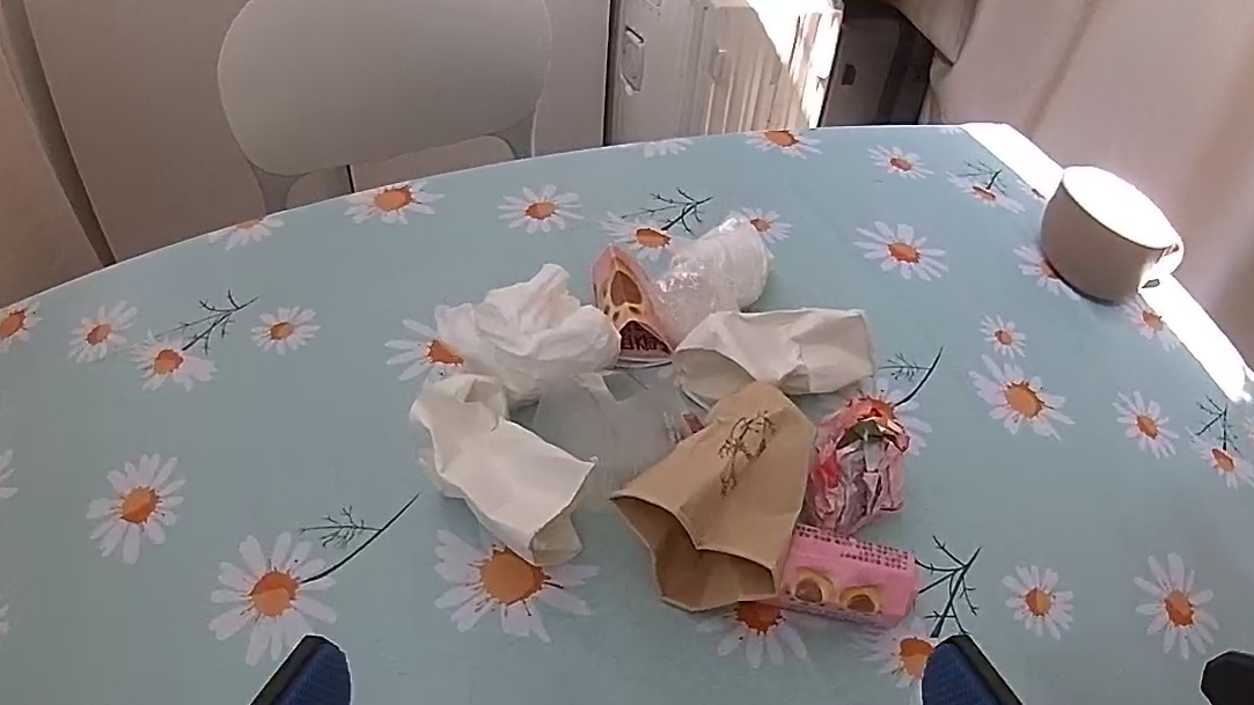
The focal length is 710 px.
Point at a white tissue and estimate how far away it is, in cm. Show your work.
Location: (528, 335)
Edges: (464, 361), (597, 308)
Apparent size = sqrt((597 - 464)**2 + (361 - 308)**2) = 143 px
Actual size ~ 6.2 cm
Distance = focal length * actual size / apparent size = 710 * 6.2 / 143 = 30.8 cm
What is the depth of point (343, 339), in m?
0.366
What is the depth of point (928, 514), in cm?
32.4
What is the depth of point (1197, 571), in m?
0.312
